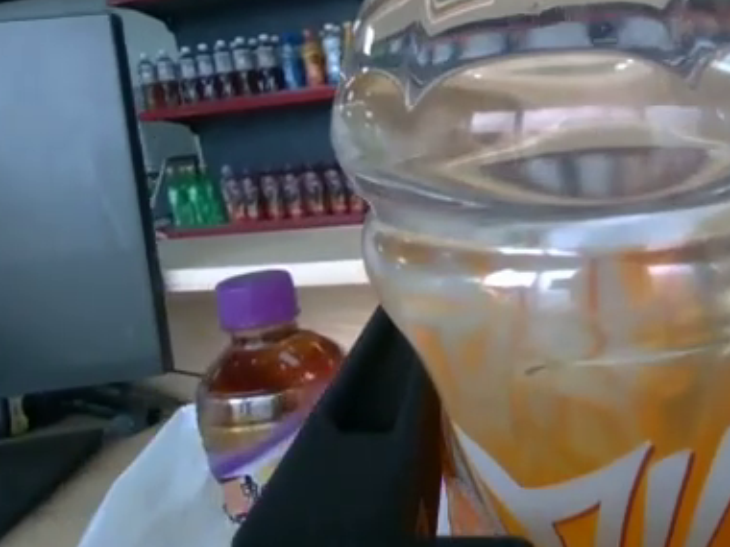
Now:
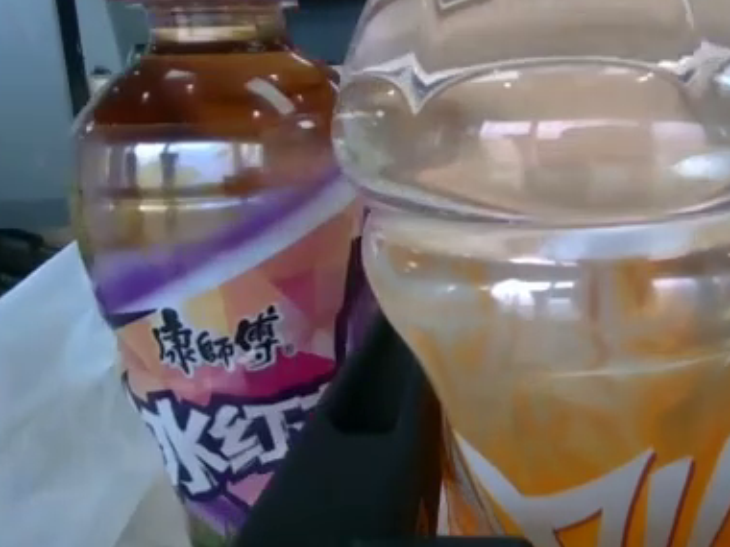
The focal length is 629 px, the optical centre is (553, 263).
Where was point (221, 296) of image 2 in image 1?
[266, 474]
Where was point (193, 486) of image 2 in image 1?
out of view
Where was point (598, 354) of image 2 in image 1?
moved
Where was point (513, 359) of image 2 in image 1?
moved
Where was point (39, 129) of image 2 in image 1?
[129, 311]
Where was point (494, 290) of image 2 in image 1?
moved
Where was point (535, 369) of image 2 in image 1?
moved
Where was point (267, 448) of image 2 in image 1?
hidden
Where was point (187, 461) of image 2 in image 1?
hidden
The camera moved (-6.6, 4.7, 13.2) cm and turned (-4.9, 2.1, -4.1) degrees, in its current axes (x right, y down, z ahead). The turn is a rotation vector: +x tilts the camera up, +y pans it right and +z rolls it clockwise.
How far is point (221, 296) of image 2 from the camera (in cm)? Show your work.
Match in image 1: (266, 474)
Lens distortion: small
With the camera's turn undone = (266, 474) rotated by (4.9, -2.1, 4.1) degrees = (232, 397)
Parallax in y = 397 − 296 = 101 px
Pixels from centre = 397 − 263 = 134 px
Depth = (focal length × move down − pixels from centre × move ahead) ÷ parallax = (629 × 4.7 − 134 × 13.2) ÷ 101 = (2956.3 − 1768.8) ÷ 101 = 1187.5 ÷ 101 = 11.8 cm
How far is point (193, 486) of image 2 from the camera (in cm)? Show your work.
Match in image 1: out of view, so can't triangulate
Estimated depth ≈ 12.8 cm
